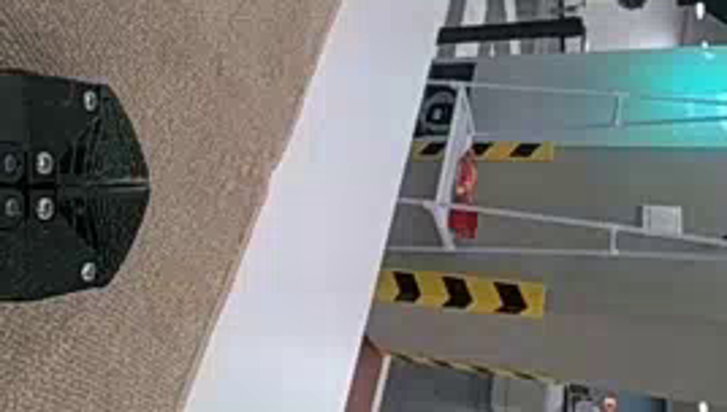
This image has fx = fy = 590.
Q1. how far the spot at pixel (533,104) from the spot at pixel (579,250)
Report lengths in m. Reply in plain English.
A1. Approximately 0.78 m.

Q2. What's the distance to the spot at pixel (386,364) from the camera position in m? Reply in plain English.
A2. The camera is 3.09 m from the spot at pixel (386,364).

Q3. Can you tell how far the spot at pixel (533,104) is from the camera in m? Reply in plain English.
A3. Approximately 2.48 m.

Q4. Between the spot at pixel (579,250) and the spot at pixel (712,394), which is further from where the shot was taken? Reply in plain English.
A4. My answer is the spot at pixel (712,394).

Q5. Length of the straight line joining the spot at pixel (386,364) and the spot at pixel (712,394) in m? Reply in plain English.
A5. Around 1.45 m.

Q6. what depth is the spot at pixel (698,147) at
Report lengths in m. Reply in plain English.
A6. Roughly 2.17 m from the viewpoint.

